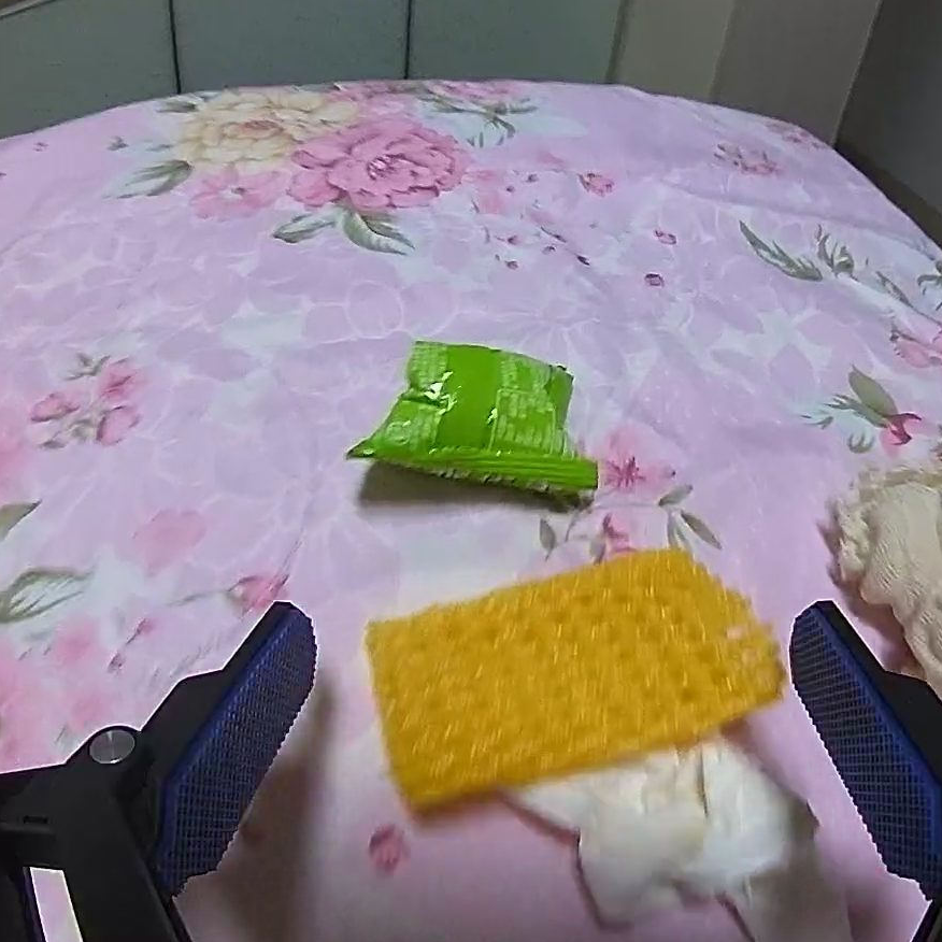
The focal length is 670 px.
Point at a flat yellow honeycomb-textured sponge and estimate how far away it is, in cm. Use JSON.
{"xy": [576, 691], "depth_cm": 11.8}
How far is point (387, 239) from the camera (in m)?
0.242
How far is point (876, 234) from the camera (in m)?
0.316
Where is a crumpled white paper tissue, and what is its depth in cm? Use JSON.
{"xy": [689, 831], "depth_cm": 10.5}
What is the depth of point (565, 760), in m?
0.112
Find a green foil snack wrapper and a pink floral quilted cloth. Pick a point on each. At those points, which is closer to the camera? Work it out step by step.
Green foil snack wrapper: at (474, 428), depth ≈ 16.0 cm
Pink floral quilted cloth: at (141, 326), depth ≈ 19.4 cm
Compare the depths: 16.0 < 19.4
Closer to the camera: green foil snack wrapper
